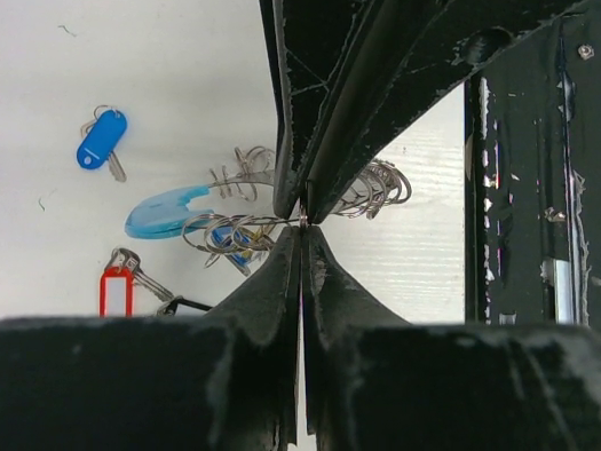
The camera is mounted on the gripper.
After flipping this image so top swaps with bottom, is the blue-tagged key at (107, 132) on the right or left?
Left.
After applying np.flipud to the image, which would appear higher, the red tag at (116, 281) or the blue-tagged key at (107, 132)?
The red tag.
